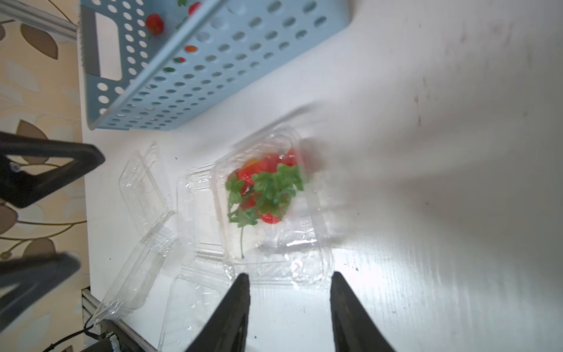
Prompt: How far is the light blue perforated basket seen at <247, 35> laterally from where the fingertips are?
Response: 0.025 m to the left

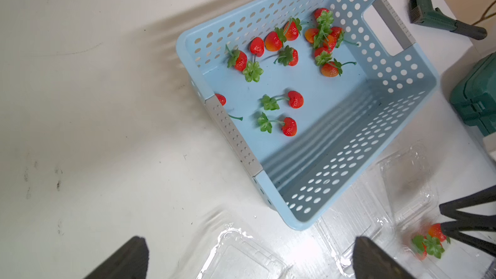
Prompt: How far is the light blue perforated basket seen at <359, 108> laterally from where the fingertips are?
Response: 0.178 m to the right

